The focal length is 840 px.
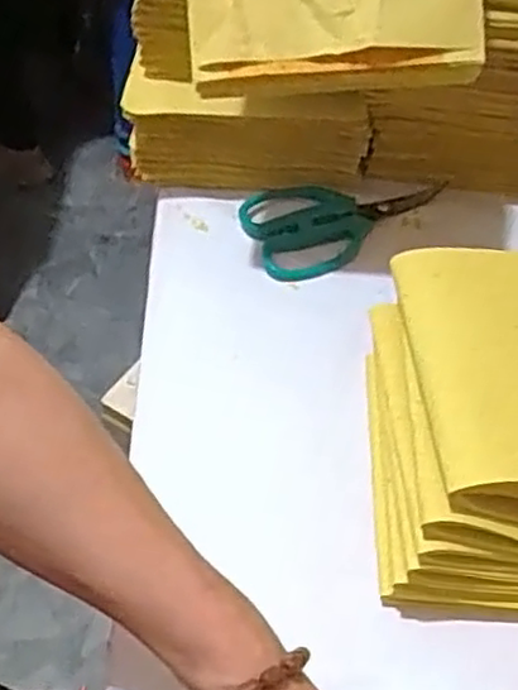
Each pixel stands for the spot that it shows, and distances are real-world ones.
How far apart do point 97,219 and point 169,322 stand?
1.480 m

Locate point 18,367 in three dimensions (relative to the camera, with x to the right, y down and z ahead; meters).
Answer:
(-0.089, 0.009, 0.322)

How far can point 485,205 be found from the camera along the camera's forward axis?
25.25 inches

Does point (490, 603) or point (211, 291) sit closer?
point (490, 603)

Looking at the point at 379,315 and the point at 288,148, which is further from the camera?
the point at 288,148

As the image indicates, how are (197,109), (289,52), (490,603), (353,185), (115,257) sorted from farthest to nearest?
(115,257) > (353,185) > (197,109) > (289,52) > (490,603)

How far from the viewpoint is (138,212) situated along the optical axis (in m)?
2.011

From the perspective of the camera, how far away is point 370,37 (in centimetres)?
45.9

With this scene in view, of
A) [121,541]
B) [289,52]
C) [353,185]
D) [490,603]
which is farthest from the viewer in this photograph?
[353,185]

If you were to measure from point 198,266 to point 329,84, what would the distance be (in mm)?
174

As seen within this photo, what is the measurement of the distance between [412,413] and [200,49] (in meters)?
0.231

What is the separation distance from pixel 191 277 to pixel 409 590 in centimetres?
29.0

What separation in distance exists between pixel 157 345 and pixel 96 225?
1.455 metres

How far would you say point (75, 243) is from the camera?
6.517 ft

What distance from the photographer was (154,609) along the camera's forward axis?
0.315 m

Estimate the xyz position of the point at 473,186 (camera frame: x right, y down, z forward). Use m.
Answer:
(0.164, -0.121, 0.641)

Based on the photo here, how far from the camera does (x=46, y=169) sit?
6.647ft

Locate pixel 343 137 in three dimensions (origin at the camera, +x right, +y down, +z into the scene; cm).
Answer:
(6.0, -14.7, 60.4)

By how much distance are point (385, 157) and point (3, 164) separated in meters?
1.581

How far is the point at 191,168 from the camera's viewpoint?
2.078 feet

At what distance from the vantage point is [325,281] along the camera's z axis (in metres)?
0.574

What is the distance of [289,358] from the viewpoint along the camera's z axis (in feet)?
1.897

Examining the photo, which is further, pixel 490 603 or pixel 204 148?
pixel 204 148
